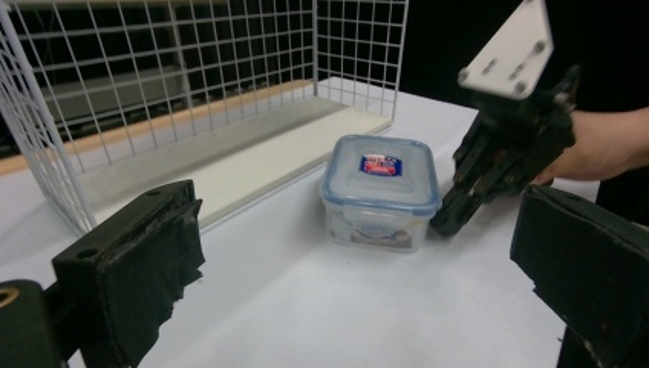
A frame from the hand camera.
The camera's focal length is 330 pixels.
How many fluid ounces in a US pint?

16 fluid ounces

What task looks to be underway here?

Handling a container with grippers

Depth-wise, point (302, 105) or point (524, 295): which comes first? Format: JSON

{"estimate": "point (524, 295)"}

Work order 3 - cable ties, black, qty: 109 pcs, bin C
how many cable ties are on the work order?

109 pcs

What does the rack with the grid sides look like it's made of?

White-coated metal wire

Estimate depth: the point at (381, 187). Answer in millimetres. Format: JSON

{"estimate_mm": 260}

What's the distance to point (314, 213) from the camera position, in millimetres? Format: JSON

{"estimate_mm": 316}

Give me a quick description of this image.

A clear lidded food container sits on a white table beside a white wire rack, with dark gripper jaws in the foreground and a hand holding another black gripper device at the right.

Say the depth of point (159, 158). Answer in millimetres. Format: JSON

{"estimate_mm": 372}

